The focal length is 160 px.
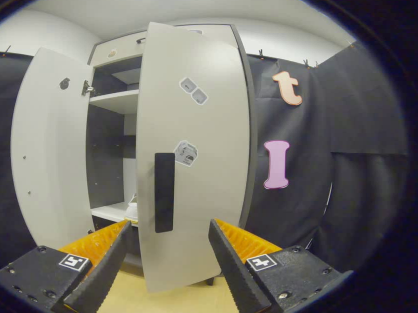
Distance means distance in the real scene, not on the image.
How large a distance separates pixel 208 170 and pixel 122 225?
225 millimetres

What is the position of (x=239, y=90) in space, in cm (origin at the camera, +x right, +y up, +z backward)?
(8.4, 18.2, -36.0)

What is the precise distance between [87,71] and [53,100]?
7.64 inches

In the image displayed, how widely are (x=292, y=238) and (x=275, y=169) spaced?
601 mm

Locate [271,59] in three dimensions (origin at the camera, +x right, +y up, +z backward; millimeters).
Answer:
(502, 766, -885)

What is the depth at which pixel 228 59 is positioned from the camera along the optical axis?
34.7 cm

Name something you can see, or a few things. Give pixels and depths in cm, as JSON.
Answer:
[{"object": "shoe", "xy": [132, 209], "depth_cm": 41.1}]

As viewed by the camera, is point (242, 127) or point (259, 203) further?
point (259, 203)

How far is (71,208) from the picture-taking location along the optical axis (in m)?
0.314

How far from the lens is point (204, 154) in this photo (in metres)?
0.319

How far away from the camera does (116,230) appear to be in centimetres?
10.5

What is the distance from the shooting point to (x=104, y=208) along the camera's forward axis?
1.551 ft

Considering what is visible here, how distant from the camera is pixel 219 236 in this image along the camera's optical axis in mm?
116

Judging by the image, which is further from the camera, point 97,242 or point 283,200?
point 283,200

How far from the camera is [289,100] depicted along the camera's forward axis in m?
0.884

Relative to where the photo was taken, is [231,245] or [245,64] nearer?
[231,245]

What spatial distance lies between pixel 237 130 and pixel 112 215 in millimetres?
472

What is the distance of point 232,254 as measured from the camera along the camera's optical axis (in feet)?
0.287
